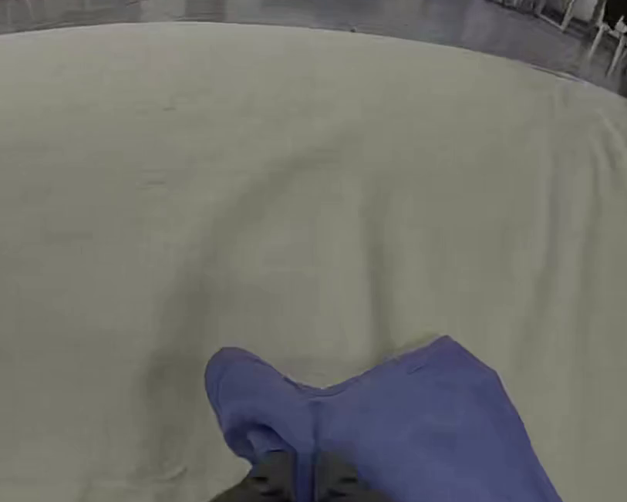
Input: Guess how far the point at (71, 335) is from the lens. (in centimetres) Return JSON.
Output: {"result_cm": 27}
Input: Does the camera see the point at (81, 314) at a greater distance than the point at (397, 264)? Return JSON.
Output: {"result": false}
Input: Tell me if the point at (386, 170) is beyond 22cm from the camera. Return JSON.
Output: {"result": true}
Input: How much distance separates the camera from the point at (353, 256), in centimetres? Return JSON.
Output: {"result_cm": 36}
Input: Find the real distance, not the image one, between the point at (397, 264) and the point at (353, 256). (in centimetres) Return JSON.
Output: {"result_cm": 4}
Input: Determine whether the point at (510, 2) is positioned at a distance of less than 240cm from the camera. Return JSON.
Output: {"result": false}
